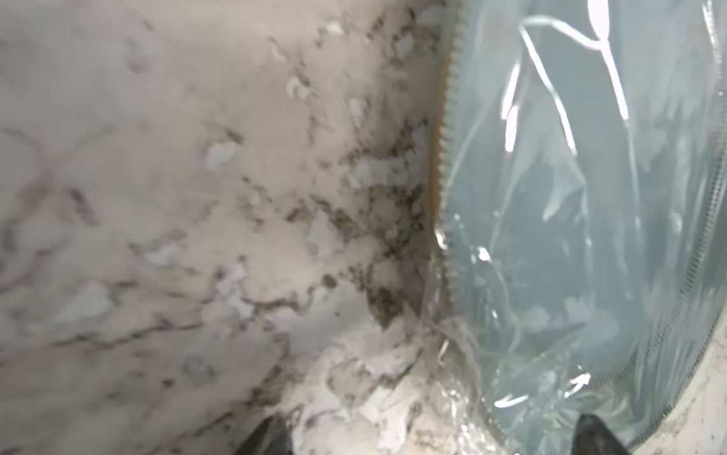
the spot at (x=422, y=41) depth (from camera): 11.0 centimetres
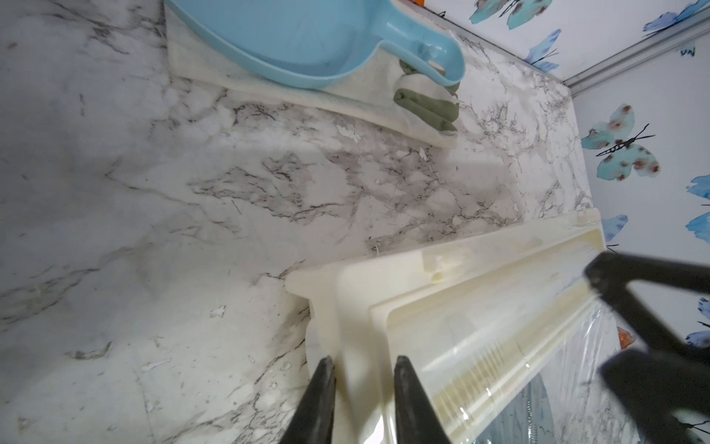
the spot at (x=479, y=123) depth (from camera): 31.5 centimetres
